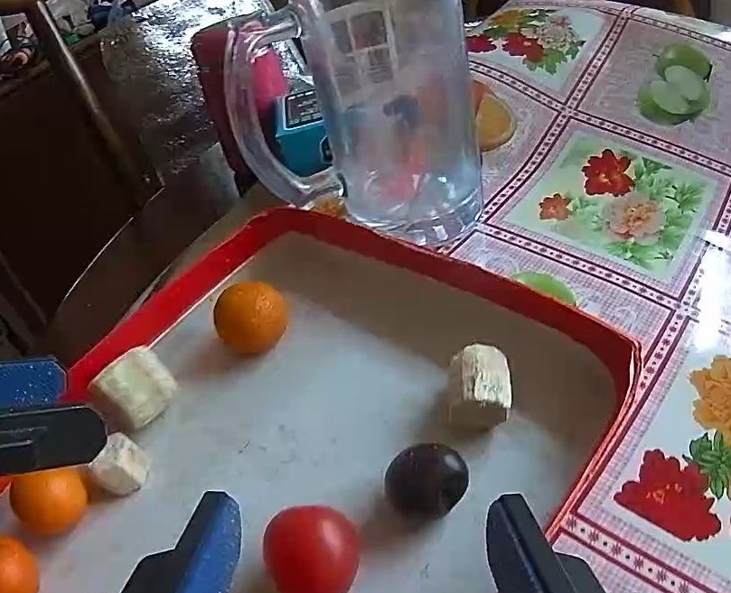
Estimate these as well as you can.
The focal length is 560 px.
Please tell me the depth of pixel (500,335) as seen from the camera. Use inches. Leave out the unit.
9.0
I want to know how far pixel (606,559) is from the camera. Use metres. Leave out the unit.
0.159
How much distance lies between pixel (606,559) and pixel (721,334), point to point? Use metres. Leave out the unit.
0.123
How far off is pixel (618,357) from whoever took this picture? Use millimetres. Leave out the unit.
191
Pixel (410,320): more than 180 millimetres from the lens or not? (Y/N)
Y
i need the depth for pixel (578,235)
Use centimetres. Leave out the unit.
28.3
